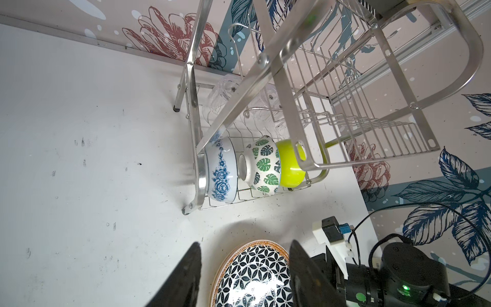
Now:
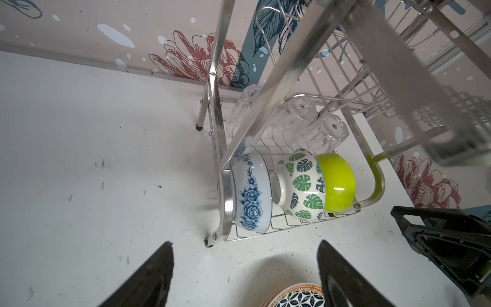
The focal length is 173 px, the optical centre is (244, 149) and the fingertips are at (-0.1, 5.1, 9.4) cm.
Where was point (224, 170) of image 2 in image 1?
[199, 154]
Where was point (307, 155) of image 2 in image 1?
[270, 142]
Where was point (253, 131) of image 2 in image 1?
[227, 123]
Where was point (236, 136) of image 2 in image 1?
[212, 126]
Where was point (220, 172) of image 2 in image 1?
[195, 155]
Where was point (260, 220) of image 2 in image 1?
[228, 193]
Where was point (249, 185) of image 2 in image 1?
[220, 166]
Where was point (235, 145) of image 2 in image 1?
[210, 134]
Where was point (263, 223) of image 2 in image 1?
[230, 196]
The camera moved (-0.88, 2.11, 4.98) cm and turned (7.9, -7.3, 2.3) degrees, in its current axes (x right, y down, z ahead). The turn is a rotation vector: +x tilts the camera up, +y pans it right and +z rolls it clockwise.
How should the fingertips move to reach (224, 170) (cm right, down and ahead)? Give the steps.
Match in image 1: (199, 154)
Lens distortion: small
Without the rotation = (199, 154) rotated by (-7.9, 7.3, -2.3) degrees = (222, 179)
Shift in y = 179 - 170 = 9 px, too small to triangulate
Depth by eye ≈ 20.9 cm
Right of the camera = (x - centre x) × depth / focal length = (224 - 244) × 20.9 / 173 = -2.4 cm
Down from the camera = (y - centre y) × depth / focal length = (170 - 149) × 20.9 / 173 = 2.5 cm
Offset = (right, down, depth) - fingertips = (-2.4, 2.5, 20.9) - (-0.1, 5.1, 9.4) = (-2.3, -2.6, 11.5) cm
If I closed now, would that point be between the fingertips? no
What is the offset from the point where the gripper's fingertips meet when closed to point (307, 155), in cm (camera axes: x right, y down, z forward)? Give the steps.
Match in image 1: (270, 142)
Lens distortion: small, but non-square pixels can throw off triangulation
Depth by eye ≈ 28.5 cm
Right of the camera = (x - centre x) × depth / focal length = (307 - 244) × 28.5 / 173 = 10.4 cm
Down from the camera = (y - centre y) × depth / focal length = (155 - 149) × 28.5 / 173 = 1.0 cm
Offset = (right, down, depth) - fingertips = (10.4, 1.0, 28.5) - (-0.1, 5.1, 9.4) = (10.5, -4.1, 19.1) cm
If I closed now, would that point be between the fingertips? no
